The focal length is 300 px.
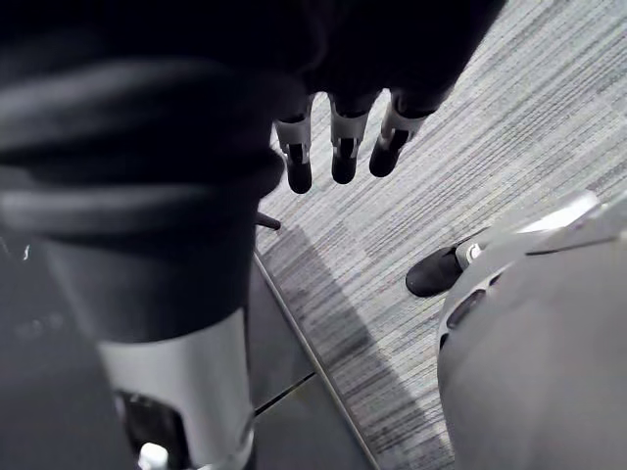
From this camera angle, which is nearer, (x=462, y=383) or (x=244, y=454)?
(x=244, y=454)

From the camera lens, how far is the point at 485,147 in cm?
55.9

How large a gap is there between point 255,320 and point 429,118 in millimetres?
519

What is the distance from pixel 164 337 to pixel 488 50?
0.740 m

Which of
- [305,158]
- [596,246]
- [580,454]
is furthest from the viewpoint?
[305,158]

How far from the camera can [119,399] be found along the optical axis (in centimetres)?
6.5

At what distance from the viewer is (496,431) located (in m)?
0.086

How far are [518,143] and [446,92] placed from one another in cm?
57.7

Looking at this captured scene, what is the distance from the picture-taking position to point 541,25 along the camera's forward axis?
527 mm

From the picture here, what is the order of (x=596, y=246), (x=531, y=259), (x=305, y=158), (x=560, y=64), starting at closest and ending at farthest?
(x=596, y=246), (x=531, y=259), (x=305, y=158), (x=560, y=64)

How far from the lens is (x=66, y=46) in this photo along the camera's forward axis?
0.122 ft

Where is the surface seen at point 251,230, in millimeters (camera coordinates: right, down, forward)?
(-11, -3, 62)

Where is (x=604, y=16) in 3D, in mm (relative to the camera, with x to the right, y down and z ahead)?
(522, -400, 494)

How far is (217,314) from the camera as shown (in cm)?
6.1

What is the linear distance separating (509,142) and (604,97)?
0.155 meters

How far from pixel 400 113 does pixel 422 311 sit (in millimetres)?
523

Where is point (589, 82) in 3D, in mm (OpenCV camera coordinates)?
(489, -281, 503)

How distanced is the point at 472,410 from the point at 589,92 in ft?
2.206

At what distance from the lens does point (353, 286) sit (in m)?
0.644

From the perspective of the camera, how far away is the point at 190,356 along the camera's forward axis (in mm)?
61

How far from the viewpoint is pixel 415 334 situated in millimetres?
576

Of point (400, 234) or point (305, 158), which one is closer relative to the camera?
point (305, 158)
